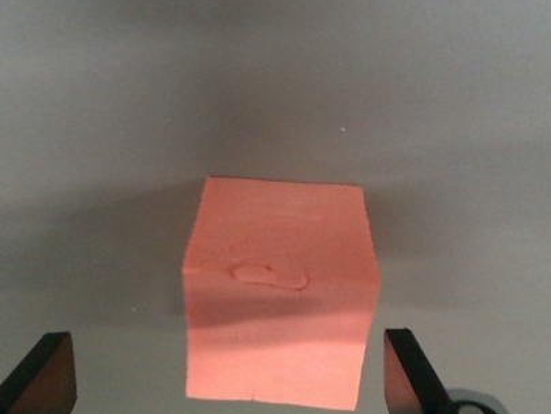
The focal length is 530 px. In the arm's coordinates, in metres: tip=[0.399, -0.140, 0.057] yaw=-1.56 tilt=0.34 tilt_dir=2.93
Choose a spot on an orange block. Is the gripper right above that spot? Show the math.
Orange block: pixel (276, 293)
Going straight down, the gripper lands at: (233, 322)
Gap right in the picture ≈ 0.014 m
Gap up in the picture ≈ 0.014 m
Picture right, in the arm's axes = (cos(yaw), sin(yaw)) = (cos(-1.56), sin(-1.56)) = (0.011, -1.000)
Picture up, in the arm's axes = (-sin(yaw), cos(yaw)) = (1.000, 0.011)
Move = gap right × picture right + gap up × picture up = 0.014 × (0.011, -1.000) + 0.014 × (1.000, 0.011) = (0.014, -0.014) m
Target = tip + move = (0.399, -0.140) + (0.014, -0.014) = (0.413, -0.154) m
Distance to move = √(0.014² + (-0.014)²) = 0.01980 m
Lined up (within 0.02 m)? 0.01980 < 0.02, so yes
